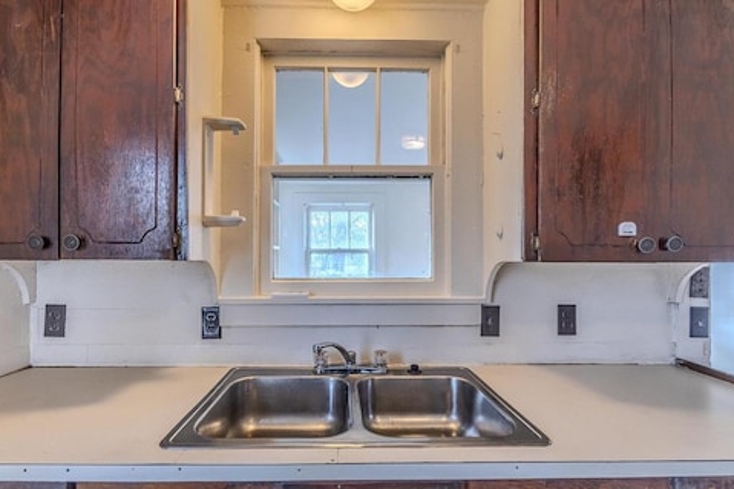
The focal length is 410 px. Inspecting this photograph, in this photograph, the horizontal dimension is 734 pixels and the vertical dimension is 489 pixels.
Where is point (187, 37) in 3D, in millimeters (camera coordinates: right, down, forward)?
(-519, -595, 1176)

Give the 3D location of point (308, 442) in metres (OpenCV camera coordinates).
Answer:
(-0.13, 0.42, 0.87)

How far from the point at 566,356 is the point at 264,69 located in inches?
61.8

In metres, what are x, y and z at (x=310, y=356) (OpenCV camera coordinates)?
(-0.21, 0.40, 1.47)

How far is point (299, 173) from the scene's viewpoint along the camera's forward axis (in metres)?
1.58

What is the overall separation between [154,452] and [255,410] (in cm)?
55

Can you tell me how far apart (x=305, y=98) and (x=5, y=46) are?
0.93 m

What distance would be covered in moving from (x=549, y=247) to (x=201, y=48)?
1.22 metres

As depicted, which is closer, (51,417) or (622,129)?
(51,417)

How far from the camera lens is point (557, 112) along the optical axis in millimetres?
1206

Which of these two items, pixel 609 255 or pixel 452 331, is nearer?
pixel 609 255

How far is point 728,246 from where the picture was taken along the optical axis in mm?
1223

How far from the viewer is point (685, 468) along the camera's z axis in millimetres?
820

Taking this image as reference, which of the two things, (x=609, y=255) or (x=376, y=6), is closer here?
(x=609, y=255)

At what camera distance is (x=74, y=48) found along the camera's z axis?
1.12m

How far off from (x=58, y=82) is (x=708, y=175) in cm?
185

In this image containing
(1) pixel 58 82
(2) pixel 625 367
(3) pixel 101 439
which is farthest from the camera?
(2) pixel 625 367

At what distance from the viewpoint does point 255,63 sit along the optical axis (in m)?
1.53

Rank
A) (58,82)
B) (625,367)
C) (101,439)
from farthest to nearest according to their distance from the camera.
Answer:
(625,367)
(58,82)
(101,439)

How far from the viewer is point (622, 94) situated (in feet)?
3.97

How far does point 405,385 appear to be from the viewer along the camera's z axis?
1.37 m

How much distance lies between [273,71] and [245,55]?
121 millimetres

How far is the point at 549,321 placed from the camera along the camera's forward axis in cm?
153
